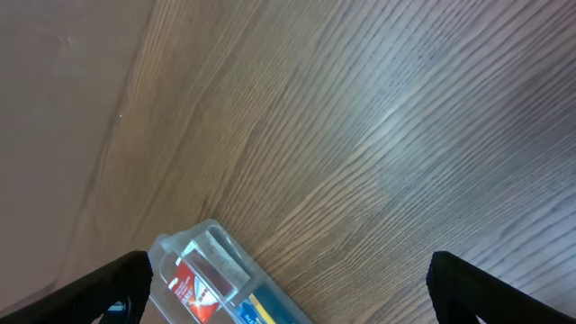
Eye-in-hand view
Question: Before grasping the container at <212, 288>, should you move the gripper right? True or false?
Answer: False

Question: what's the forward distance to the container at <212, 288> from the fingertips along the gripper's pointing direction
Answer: Roughly 23.5 cm

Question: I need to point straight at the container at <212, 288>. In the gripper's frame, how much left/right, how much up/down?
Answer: Left: 10.7 cm, down: 27.3 cm

